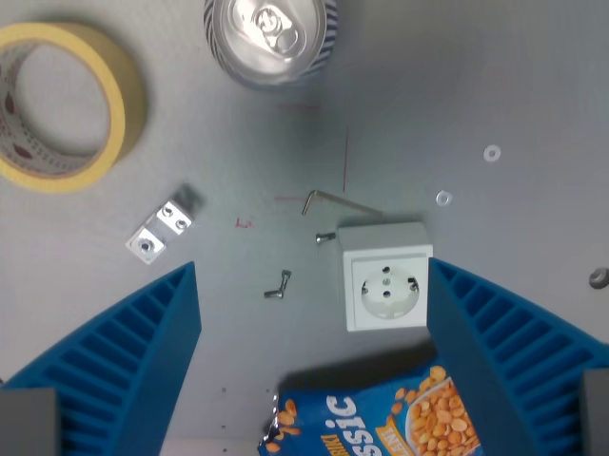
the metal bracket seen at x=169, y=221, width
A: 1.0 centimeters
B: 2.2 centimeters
B

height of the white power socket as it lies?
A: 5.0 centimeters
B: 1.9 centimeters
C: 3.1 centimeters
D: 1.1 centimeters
A

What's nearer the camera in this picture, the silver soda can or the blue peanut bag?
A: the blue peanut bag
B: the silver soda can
B

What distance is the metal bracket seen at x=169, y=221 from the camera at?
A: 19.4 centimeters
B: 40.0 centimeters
B

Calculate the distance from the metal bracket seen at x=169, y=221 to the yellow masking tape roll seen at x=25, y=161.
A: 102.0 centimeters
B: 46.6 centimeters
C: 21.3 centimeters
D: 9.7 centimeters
D

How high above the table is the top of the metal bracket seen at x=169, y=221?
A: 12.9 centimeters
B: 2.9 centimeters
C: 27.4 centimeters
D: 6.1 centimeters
B

